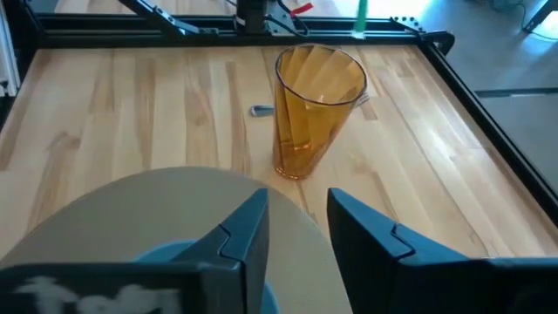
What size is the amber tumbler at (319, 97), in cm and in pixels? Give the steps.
Real span ≈ 13.0 cm
Opposite edges: (318, 161), (321, 45)
Span in the image = √((321 − 318)² + (161 − 45)²) = 116 px
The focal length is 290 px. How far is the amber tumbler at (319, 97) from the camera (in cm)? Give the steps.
Distance = focal length × real span / span in the image = 290 × 13.0 / 116 = 32.5 cm
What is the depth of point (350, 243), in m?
0.084
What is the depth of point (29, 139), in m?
0.368
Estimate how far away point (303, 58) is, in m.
0.304
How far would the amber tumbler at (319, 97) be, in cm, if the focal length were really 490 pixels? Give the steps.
Distance = focal length × real span / span in the image = 490 × 13.0 / 116 = 54.9 cm
